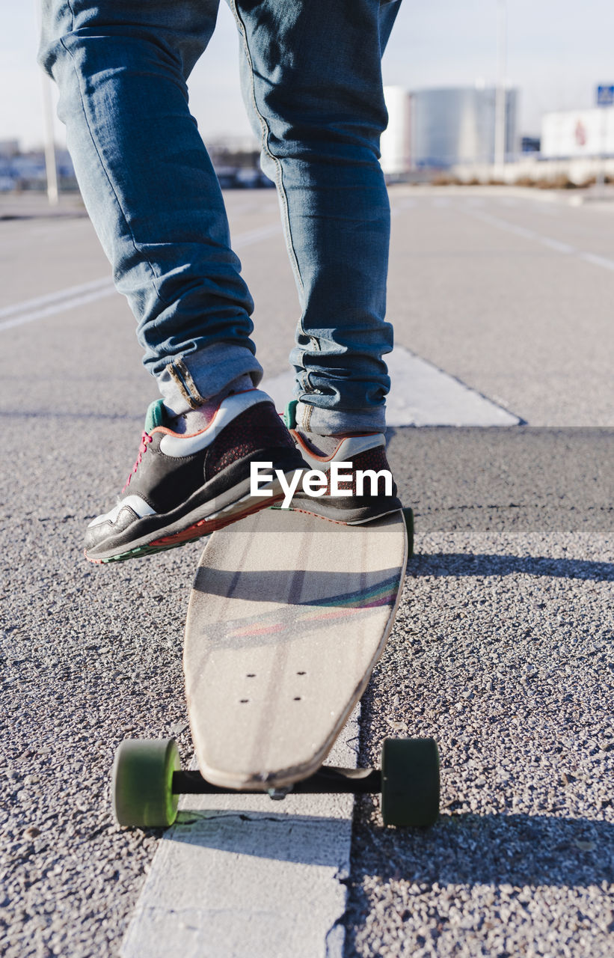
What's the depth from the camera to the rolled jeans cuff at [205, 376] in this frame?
144 centimetres

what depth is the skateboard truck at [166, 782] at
120 centimetres

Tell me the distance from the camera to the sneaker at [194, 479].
146 centimetres

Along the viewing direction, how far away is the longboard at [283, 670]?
131 centimetres

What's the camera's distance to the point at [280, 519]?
167 centimetres

